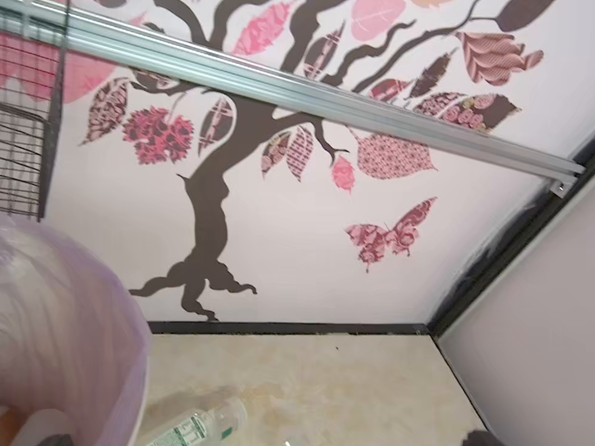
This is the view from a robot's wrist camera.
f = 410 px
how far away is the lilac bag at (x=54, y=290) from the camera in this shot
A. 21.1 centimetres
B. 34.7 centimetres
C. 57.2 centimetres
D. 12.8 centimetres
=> B
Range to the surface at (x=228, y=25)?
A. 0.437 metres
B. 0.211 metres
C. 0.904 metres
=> A
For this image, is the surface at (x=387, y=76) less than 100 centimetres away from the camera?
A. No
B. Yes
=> B
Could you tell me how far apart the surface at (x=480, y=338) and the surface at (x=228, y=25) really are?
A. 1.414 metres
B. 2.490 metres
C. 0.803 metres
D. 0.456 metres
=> C
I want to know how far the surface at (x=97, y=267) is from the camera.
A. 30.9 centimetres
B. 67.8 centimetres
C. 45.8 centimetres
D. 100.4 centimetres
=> A
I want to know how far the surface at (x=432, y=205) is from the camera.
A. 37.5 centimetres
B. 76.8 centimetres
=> B
